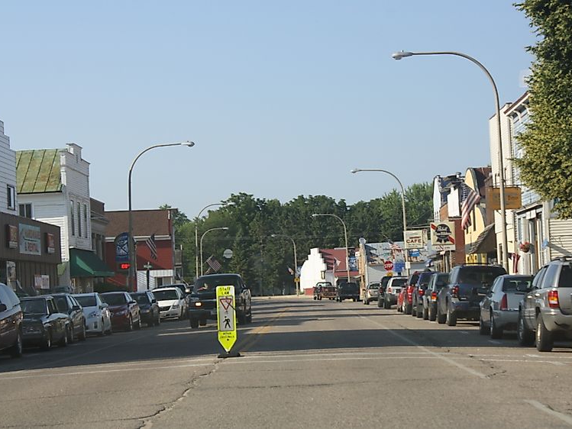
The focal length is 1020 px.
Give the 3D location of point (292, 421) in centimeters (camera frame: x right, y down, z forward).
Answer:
(7, 217, 1067)

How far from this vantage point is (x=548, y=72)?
2306cm

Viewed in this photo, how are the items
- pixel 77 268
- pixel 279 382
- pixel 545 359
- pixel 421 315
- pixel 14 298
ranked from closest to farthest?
pixel 279 382 → pixel 545 359 → pixel 14 298 → pixel 421 315 → pixel 77 268

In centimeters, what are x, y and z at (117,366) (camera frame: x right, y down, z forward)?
(-321, 291, 1951)

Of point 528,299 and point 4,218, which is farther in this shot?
point 4,218

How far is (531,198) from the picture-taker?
48738 millimetres

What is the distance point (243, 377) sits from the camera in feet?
51.7

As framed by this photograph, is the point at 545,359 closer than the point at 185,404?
No

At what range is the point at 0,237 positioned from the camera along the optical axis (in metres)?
44.7

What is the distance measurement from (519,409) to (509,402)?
60cm

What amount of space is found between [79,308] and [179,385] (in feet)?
57.1

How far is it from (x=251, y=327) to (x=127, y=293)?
9.27 meters

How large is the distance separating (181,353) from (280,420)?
472 inches

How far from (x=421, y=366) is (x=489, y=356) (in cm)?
248

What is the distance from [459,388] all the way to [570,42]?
11.9 metres

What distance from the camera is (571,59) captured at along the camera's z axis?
23023 millimetres

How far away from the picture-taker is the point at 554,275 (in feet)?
63.9

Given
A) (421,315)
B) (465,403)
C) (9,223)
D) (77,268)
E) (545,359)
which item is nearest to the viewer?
(465,403)

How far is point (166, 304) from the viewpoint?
48.0 metres

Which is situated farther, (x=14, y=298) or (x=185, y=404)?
(x=14, y=298)

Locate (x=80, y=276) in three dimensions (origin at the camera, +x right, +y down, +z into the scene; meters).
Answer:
(-12.43, 3.77, 61.77)

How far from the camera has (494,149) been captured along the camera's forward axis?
58331 millimetres

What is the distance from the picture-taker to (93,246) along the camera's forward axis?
2672 inches
